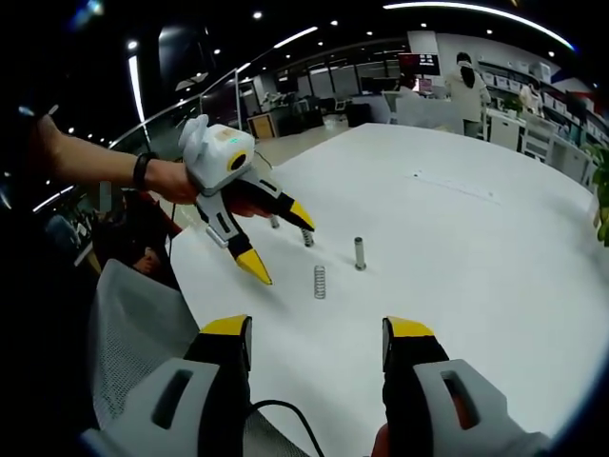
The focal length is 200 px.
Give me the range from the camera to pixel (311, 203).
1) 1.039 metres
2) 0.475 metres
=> 2
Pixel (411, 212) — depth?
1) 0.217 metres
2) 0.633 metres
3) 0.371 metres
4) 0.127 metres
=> 3
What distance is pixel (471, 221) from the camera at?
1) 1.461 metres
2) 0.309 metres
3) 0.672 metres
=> 2
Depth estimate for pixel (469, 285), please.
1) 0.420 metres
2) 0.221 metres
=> 2
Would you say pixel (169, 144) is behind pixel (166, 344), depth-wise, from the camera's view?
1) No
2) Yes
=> 2
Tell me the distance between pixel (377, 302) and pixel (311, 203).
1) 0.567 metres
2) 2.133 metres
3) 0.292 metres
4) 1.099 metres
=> 3
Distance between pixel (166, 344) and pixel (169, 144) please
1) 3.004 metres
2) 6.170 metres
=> 2
